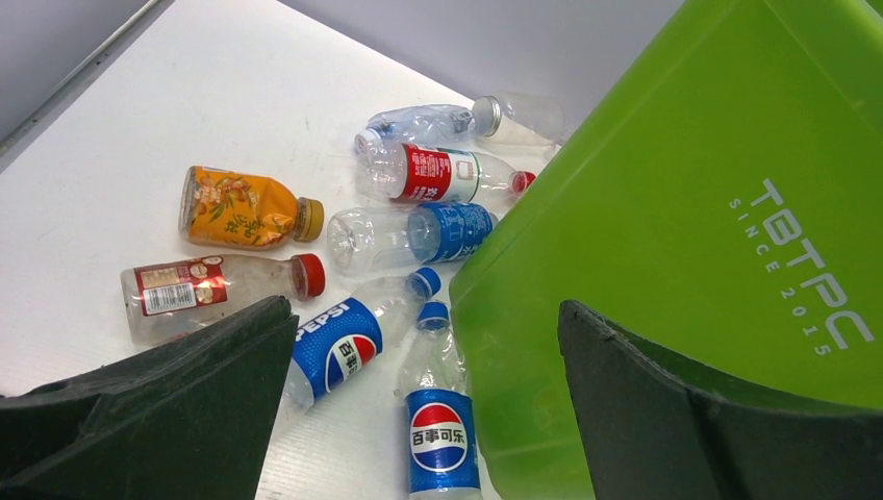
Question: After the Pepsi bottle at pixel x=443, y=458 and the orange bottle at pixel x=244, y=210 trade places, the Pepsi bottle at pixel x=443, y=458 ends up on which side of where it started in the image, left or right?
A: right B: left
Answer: B

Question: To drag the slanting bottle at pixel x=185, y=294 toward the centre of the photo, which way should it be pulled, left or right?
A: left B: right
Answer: B

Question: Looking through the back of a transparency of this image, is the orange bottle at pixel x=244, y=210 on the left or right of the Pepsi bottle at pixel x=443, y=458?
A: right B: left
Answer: A

